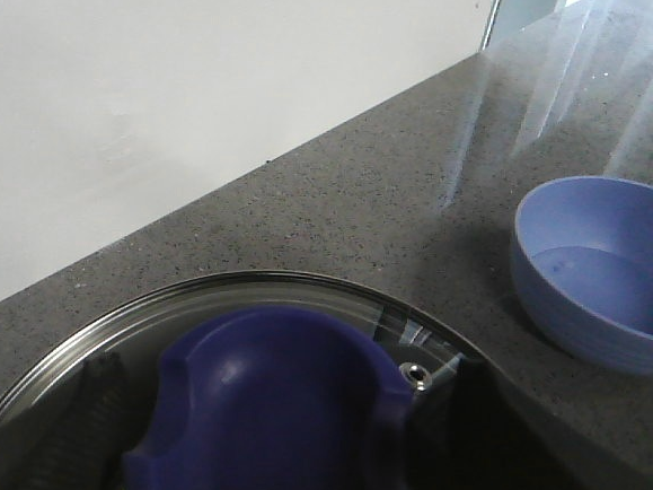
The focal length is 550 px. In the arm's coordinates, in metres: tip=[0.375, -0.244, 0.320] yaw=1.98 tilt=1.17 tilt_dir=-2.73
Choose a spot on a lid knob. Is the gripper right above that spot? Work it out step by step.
Lid knob: at (271, 422)
Spot straight below the gripper: (290, 400)
Gap right in the picture ~ -0.004 m
Gap up in the picture ~ -0.004 m
Picture right, in the arm's axes = (cos(yaw), sin(yaw)) = (cos(1.98), sin(1.98)) = (-0.398, 0.917)
Picture up, in the arm's axes = (-sin(yaw), cos(yaw)) = (-0.917, -0.398)
Move = gap right * picture right + gap up * picture up = -0.004 * (-0.398, 0.917) + (-0.004) * (-0.917, -0.398) = (0.005, -0.002) m
Goal = tip + move = (0.375, -0.244) + (0.005, -0.002) = (0.380, -0.246) m
Distance to move = sqrt(0.005**2 + (-0.002)**2) = 0.005 m
Lined up (within 0.02 m)? 0.005 < 0.02, so yes
